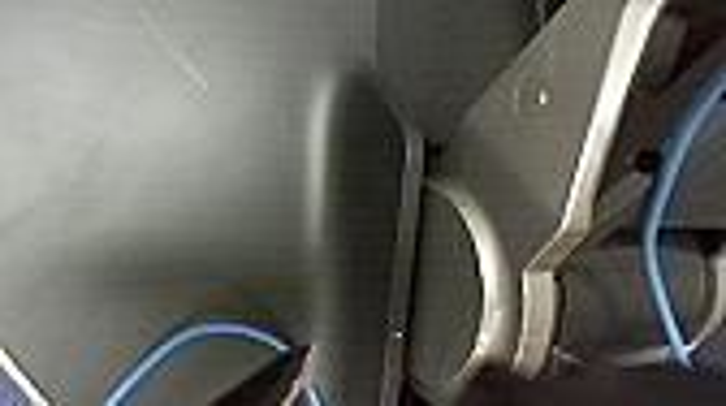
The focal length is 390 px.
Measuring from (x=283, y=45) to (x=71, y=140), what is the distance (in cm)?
11.0

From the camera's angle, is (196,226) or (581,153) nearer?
(581,153)

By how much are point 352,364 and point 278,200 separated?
9.6 cm

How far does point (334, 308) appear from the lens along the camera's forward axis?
0.211 metres

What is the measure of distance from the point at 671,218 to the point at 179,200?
219 mm

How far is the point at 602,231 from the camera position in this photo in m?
0.154

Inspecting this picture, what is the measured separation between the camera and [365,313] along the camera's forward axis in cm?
20.4

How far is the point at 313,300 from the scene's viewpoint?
0.693ft

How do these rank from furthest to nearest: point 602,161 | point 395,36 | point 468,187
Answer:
point 395,36 → point 468,187 → point 602,161

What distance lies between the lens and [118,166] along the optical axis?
0.556 ft

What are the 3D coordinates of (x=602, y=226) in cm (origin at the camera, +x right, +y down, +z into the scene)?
(9.6, 0.5, 15.1)

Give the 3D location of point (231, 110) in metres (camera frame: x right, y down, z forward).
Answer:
(-0.063, -0.052, 0.194)

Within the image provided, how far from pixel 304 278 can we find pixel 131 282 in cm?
8.1

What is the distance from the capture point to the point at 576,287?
0.542 ft

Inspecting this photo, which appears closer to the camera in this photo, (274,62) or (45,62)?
(45,62)

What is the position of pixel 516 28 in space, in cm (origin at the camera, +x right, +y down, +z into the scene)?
(13.7, -16.1, 33.4)

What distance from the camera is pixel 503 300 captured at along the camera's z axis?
163mm

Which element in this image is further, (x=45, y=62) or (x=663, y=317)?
(x=663, y=317)

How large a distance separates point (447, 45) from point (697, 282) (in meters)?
0.223

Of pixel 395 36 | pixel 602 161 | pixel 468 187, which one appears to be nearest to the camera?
pixel 602 161

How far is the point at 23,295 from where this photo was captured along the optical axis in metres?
0.152

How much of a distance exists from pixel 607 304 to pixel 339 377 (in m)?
0.138

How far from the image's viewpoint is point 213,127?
0.190 meters
